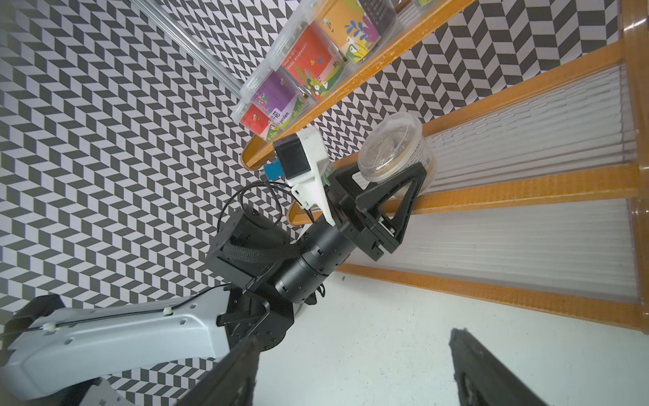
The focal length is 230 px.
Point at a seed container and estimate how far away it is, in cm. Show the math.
Position in the image: (393, 151)
Opposite edges: (364, 141), (434, 157)
Size in pixels = √((434 - 364)² + (157 - 141)²) = 72 px
Actual size ≈ 8.1 cm
Distance = focal length · actual size / size in pixels = 230 · 8.1 / 72 = 25.9 cm
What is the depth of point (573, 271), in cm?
25.3
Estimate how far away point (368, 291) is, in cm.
43.2
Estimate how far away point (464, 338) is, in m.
0.084
